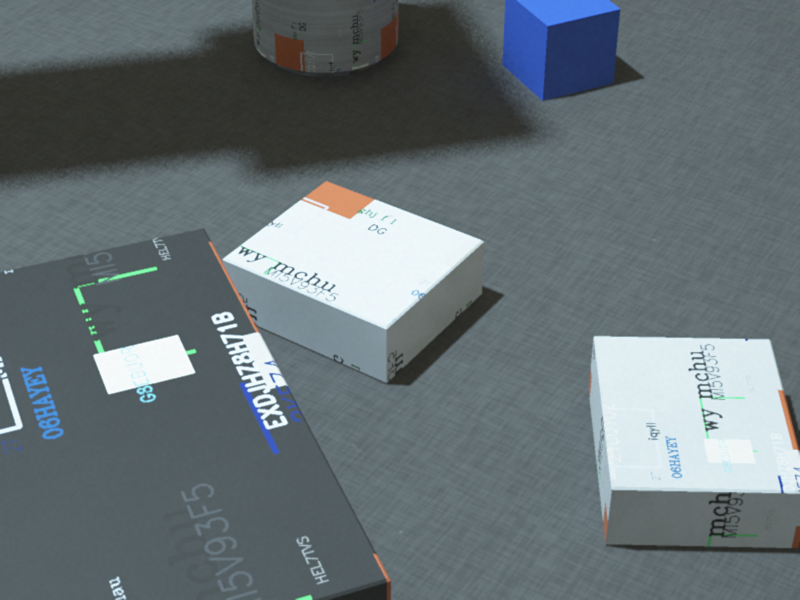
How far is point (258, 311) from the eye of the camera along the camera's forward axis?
66.0 cm

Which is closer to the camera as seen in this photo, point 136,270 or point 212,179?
point 136,270

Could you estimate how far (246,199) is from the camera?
2.442 feet

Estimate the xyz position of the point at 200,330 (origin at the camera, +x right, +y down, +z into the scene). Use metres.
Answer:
(-0.072, 0.011, 0.564)

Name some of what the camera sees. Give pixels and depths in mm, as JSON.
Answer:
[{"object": "box", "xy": [357, 279], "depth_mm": 644}]

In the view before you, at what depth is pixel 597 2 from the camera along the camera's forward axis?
0.814 metres

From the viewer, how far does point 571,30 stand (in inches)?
31.56

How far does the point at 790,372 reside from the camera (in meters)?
0.643

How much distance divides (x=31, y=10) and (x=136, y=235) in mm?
243

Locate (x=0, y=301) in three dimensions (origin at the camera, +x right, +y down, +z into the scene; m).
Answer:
(-0.147, 0.001, 0.577)

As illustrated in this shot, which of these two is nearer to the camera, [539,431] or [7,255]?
[539,431]

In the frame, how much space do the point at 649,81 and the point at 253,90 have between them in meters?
0.210

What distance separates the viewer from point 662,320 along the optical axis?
67.1cm

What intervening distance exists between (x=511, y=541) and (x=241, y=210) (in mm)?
243

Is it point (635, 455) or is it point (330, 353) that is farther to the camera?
point (330, 353)

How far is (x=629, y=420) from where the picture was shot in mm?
576

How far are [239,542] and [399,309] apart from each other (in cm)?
17.1

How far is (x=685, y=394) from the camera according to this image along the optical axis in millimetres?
588
